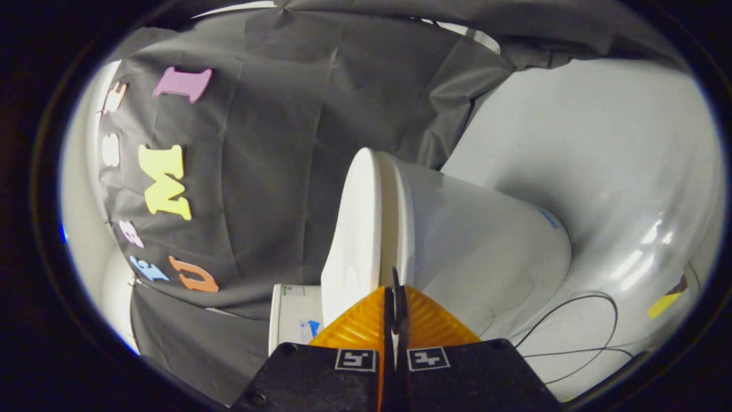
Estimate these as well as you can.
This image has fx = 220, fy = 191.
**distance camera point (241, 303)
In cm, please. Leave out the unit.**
120.6

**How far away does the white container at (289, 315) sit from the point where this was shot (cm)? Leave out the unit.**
49.5

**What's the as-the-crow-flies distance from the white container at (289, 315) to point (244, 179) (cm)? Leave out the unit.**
66.7

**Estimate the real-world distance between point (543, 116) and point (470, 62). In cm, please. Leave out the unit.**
42.8

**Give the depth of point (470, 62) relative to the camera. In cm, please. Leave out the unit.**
61.0

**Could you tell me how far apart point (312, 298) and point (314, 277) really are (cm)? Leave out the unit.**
73.2

